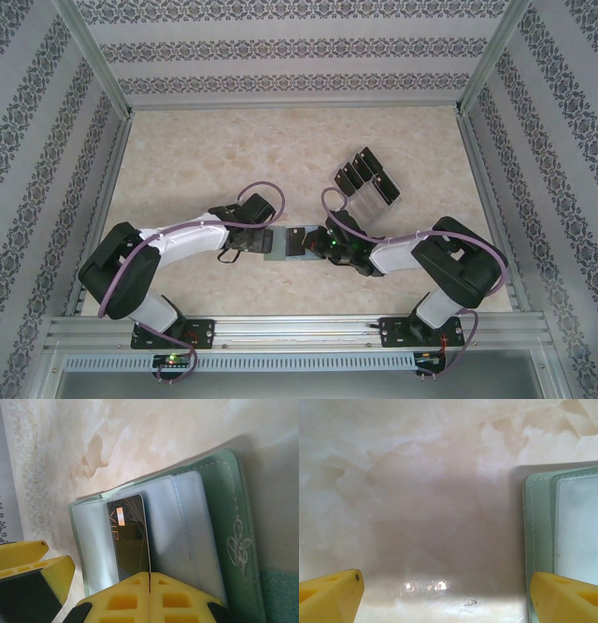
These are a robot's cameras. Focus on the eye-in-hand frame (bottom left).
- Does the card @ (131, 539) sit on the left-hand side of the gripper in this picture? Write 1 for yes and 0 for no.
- 1
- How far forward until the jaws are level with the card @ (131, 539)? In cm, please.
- Still 2.3cm.
